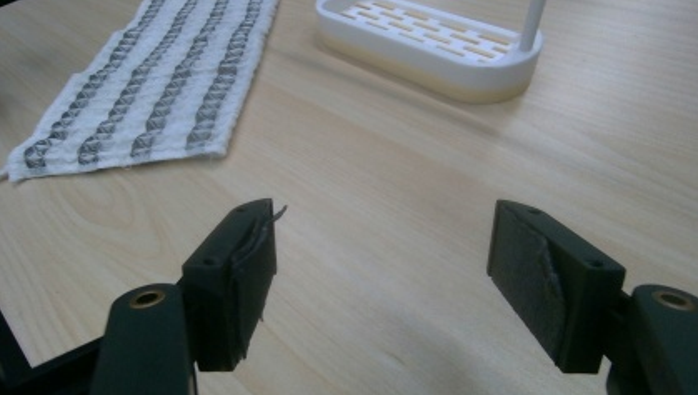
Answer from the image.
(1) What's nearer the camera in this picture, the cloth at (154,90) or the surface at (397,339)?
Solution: the surface at (397,339)
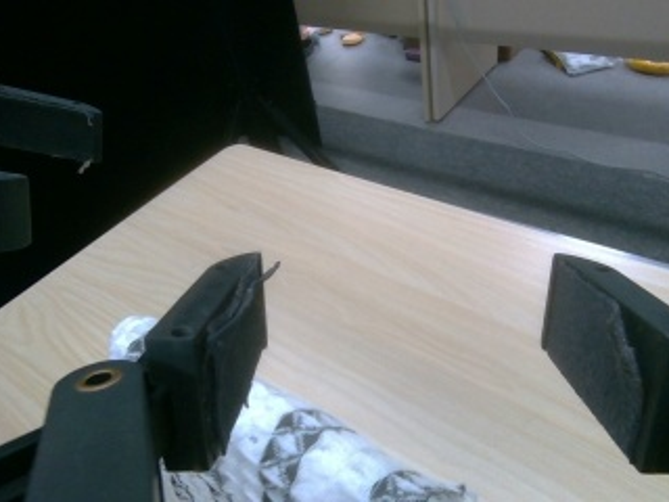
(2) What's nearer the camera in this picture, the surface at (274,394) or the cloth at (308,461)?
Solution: the cloth at (308,461)
